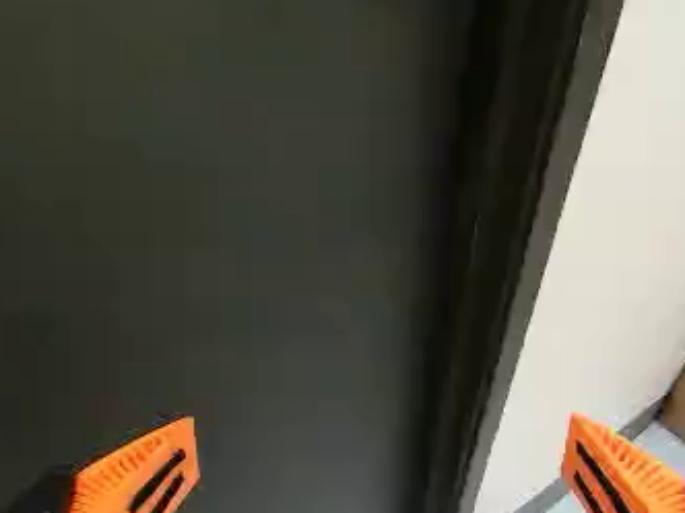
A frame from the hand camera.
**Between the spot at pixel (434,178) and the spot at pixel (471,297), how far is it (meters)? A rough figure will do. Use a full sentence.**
distance from the spot at pixel (471,297) to the spot at pixel (434,178) is roughly 0.14 m

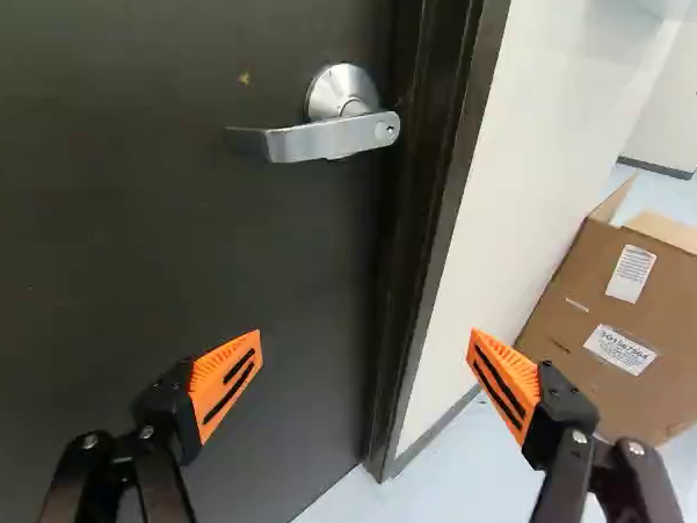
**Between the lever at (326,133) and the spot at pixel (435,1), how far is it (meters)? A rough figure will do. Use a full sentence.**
distance from the spot at pixel (435,1) to the lever at (326,133) is roughly 0.16 m

